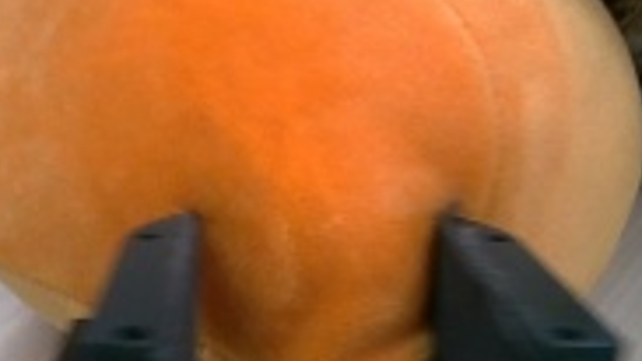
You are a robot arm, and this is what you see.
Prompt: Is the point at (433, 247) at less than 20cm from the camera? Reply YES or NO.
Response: YES

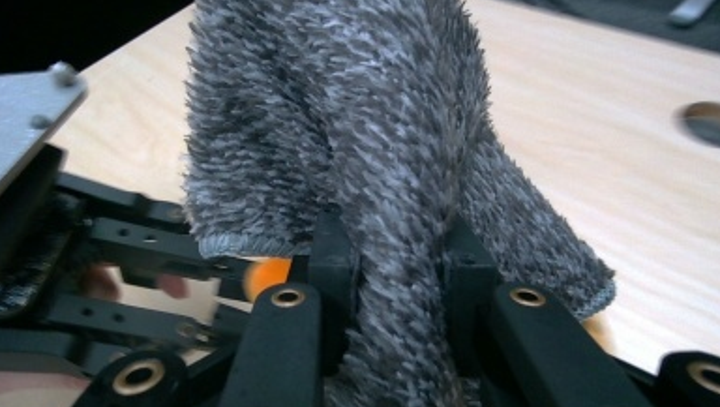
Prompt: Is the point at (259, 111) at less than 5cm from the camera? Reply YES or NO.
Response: NO

